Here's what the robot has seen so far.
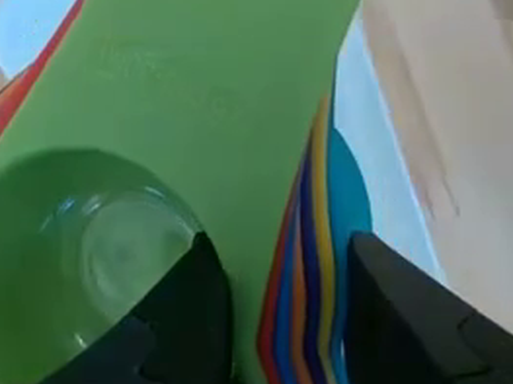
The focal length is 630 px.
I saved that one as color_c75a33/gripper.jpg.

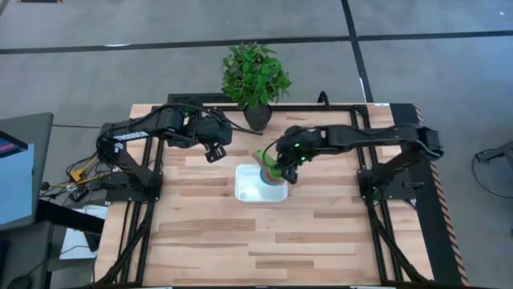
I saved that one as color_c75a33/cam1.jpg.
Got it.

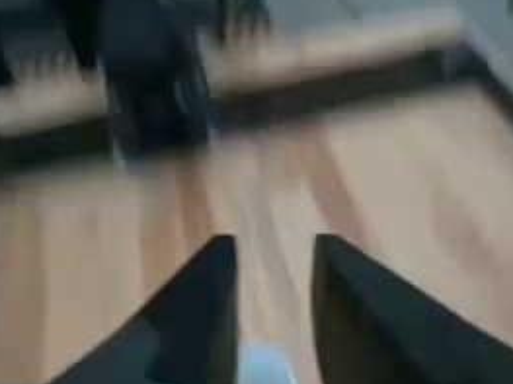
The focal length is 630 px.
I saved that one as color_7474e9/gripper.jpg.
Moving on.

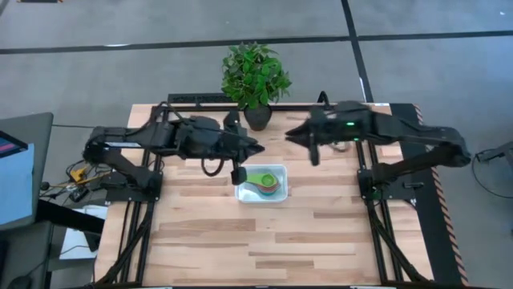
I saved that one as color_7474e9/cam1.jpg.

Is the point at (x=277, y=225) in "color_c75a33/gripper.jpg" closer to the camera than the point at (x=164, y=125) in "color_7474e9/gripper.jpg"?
yes

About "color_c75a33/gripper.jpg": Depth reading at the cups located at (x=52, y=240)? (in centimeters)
11.3

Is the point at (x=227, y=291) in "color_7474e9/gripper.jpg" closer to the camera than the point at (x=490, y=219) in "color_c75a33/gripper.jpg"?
yes

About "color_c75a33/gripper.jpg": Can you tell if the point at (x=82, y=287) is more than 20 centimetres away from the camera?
no

